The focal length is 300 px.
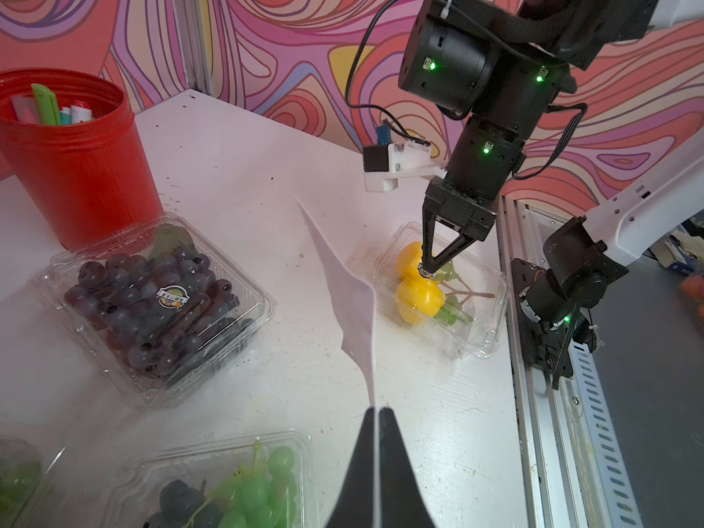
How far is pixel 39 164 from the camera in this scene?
11.48 inches

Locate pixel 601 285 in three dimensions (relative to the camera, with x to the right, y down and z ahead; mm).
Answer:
(317, 26, 348)

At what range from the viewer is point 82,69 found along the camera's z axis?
0.496 meters

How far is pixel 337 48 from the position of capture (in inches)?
22.89

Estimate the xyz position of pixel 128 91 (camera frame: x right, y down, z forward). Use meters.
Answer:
(-0.406, -0.296, 0.575)

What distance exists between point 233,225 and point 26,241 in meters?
0.217

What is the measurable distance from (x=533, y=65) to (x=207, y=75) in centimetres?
72.6

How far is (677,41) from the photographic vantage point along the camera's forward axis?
420mm

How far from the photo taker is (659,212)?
291mm

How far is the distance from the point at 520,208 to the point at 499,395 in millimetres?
456

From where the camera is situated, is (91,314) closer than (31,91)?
Yes

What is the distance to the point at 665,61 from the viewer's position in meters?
0.440

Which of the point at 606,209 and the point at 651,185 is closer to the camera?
the point at 651,185

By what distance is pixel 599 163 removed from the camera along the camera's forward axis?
567mm

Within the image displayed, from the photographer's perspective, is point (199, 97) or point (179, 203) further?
point (199, 97)

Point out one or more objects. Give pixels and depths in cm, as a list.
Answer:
- small round sticker (425, 273): 36.5 cm

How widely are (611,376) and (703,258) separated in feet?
1.579

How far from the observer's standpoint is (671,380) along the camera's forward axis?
418 millimetres
